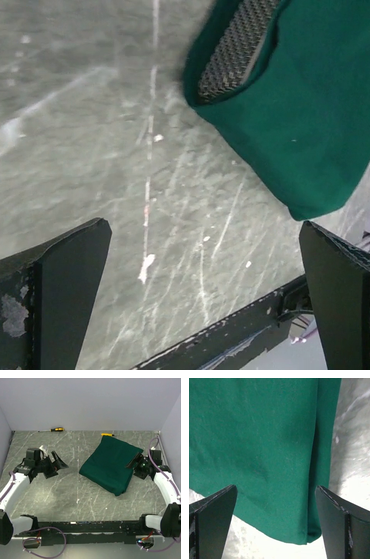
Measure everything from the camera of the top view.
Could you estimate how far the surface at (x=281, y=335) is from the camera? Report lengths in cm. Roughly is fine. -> Looks like 59 centimetres.
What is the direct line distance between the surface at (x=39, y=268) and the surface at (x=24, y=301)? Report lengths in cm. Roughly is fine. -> Close to 1 centimetre.
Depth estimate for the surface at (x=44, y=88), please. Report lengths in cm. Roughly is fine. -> About 24 centimetres.
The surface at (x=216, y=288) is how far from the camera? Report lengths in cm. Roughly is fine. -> About 43 centimetres from the camera.
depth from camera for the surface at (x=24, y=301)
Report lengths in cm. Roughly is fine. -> It's roughly 9 centimetres from the lens.
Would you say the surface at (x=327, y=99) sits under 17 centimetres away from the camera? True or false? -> False
